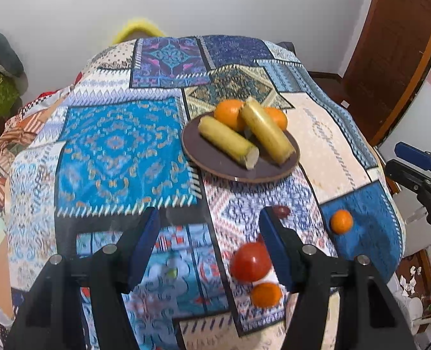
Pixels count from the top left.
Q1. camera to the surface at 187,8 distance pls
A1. About 91 centimetres.

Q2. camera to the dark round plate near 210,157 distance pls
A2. About 29 centimetres.

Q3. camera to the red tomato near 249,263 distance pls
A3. About 19 centimetres.

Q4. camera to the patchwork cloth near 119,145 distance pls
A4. About 29 centimetres.

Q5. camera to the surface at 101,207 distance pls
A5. About 24 centimetres.

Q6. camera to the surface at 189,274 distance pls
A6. About 21 centimetres.

